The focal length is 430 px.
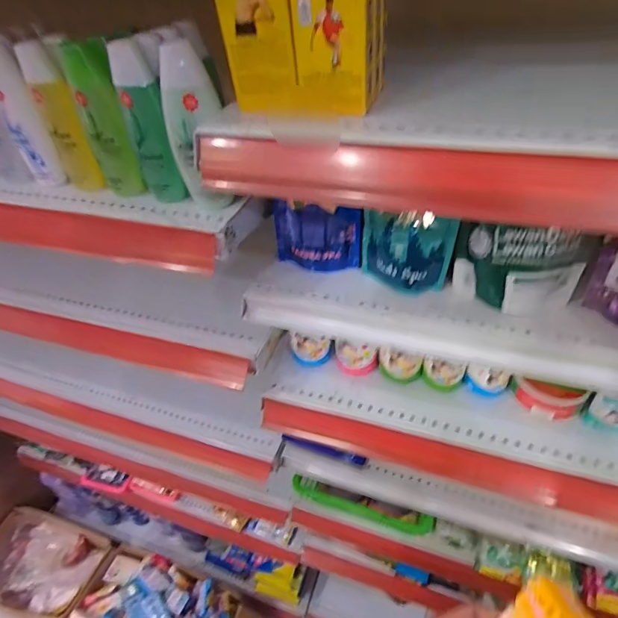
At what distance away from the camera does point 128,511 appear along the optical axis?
132.9 cm

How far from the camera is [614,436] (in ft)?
1.514

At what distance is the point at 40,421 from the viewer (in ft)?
3.898

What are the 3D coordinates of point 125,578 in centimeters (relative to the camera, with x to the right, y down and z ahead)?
(-51.5, 75.7, 120.2)

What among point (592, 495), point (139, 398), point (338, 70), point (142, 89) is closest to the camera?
point (338, 70)

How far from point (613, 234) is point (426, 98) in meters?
0.194

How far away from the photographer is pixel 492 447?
1.544ft

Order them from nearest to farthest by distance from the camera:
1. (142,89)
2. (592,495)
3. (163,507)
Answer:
(142,89) → (592,495) → (163,507)

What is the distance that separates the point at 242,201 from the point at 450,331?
23.1 cm

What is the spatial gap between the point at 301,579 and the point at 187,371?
2.076 feet

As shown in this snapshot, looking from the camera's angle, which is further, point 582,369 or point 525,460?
point 525,460

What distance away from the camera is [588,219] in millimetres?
353

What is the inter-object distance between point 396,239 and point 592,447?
1.015 ft

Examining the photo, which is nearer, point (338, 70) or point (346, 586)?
point (338, 70)

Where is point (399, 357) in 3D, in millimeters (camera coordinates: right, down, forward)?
(107, 57, 503)

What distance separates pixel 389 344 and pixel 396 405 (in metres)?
0.123

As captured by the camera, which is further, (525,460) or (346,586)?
(346,586)

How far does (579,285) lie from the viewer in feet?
1.251

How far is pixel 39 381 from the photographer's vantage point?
3.775 feet

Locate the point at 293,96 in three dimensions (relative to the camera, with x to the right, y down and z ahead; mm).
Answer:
(-11, -157, 317)

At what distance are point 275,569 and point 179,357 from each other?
0.626 m

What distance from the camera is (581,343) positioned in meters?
0.364

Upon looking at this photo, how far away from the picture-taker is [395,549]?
82.0cm
